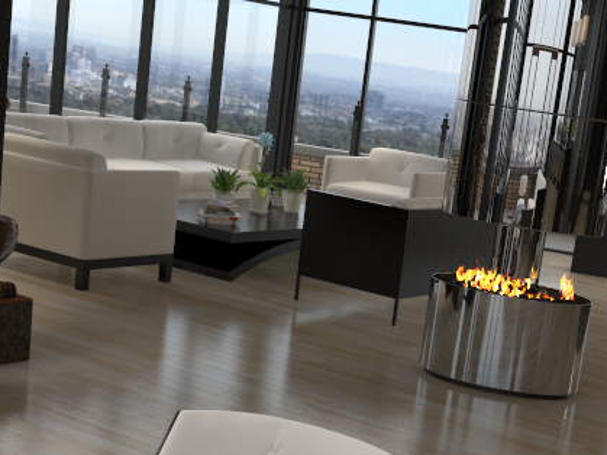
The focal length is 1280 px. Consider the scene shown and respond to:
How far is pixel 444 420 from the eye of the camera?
6.04 m

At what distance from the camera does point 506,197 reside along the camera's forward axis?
6564 millimetres

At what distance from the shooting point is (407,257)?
26.7 feet

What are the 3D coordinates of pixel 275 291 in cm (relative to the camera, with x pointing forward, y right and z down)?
(882, -19, 45)

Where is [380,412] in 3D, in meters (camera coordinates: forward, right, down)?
(6.07, 0.37, 0.88)

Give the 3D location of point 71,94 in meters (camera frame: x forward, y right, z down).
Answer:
(11.12, -1.93, -1.09)

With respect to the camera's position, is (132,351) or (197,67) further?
(197,67)

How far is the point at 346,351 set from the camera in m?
7.27

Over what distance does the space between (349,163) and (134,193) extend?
150 inches

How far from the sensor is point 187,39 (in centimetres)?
1213

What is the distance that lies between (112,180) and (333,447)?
5.08 meters

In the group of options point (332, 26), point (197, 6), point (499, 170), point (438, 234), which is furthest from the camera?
point (332, 26)

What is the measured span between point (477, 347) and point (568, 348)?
0.48 meters

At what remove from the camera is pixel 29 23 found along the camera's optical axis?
10.7 meters

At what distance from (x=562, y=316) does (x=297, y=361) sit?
144 centimetres

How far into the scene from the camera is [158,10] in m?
11.8

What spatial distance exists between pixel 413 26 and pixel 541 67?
21.9 ft

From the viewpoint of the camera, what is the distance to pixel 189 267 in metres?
9.19

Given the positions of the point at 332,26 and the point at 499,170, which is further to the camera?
the point at 332,26

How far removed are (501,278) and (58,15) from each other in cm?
548

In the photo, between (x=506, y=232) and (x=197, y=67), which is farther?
(x=197, y=67)

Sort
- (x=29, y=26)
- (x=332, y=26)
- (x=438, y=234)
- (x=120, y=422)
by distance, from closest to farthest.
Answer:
(x=120, y=422), (x=438, y=234), (x=29, y=26), (x=332, y=26)

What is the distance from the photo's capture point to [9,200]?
331 inches
